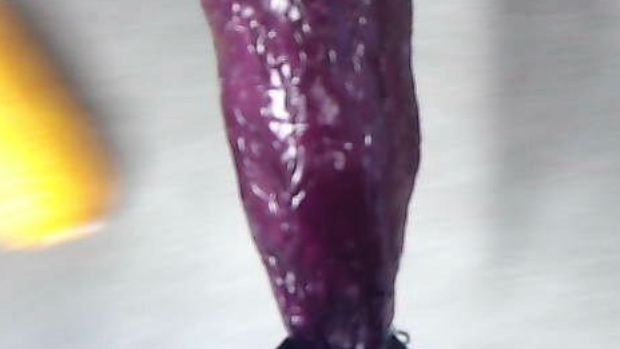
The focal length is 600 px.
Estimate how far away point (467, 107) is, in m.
0.208
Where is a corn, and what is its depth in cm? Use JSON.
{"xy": [7, 142], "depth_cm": 22.3}
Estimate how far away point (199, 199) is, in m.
0.247
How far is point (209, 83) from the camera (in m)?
0.238
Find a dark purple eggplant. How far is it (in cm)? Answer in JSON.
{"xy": [307, 6], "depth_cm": 9.4}
